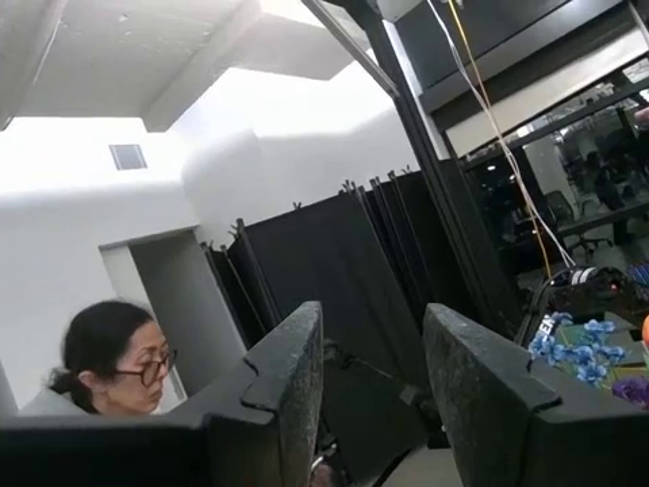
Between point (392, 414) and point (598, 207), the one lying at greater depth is point (598, 207).
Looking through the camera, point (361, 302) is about 9ft away.
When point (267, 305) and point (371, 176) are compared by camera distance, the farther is point (371, 176).
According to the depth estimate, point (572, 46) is 11ft from the camera.
